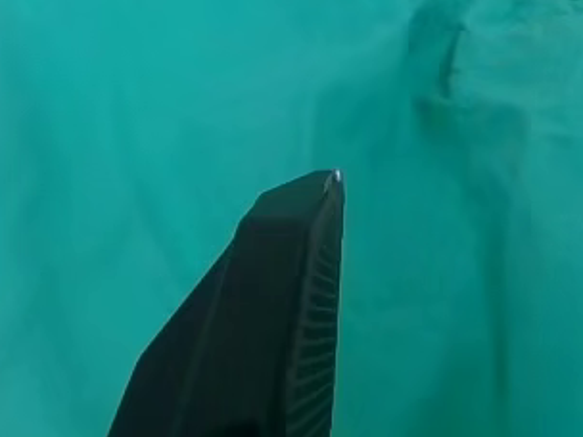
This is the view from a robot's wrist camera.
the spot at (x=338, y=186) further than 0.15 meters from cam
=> No.
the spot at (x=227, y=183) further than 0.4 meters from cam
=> No.
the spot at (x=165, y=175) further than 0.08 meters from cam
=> Yes.
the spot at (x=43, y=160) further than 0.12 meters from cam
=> Yes.
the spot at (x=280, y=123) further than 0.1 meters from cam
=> Yes.
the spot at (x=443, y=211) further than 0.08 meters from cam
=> Yes.
